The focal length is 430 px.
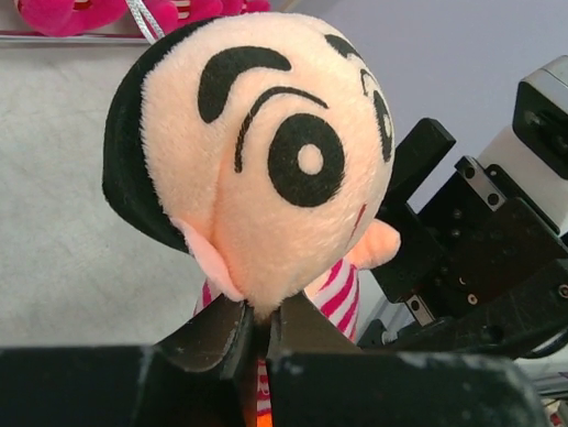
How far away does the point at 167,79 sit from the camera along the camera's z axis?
0.106m

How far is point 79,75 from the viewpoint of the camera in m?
0.453

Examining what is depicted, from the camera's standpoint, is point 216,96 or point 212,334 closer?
point 212,334

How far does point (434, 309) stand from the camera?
0.799ft

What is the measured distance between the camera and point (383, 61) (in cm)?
73.4

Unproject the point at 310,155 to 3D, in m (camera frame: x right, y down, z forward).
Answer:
(0.006, -0.014, 0.104)

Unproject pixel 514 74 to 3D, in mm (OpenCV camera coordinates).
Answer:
(347, -209, 644)

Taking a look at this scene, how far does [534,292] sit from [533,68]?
1.883 feet

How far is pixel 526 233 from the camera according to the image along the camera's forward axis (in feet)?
0.656

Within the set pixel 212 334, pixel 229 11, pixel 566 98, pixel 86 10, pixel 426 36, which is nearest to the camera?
pixel 212 334

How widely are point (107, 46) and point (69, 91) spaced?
0.095 m

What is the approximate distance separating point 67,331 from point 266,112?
12.36 inches

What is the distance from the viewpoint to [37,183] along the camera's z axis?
14.71 inches

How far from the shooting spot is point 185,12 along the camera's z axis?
1.677ft

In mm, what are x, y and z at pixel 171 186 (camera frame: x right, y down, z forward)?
(-28, -7, 109)

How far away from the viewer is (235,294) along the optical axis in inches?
4.14

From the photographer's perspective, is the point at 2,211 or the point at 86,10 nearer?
the point at 2,211

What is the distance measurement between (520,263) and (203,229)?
164 mm

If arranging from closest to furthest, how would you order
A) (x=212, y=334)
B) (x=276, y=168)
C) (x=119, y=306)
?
(x=212, y=334) < (x=276, y=168) < (x=119, y=306)

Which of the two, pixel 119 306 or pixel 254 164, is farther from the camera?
pixel 119 306

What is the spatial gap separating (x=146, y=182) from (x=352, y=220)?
5.4 centimetres

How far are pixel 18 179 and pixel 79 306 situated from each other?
119 millimetres

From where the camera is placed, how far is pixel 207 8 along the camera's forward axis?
20.45 inches
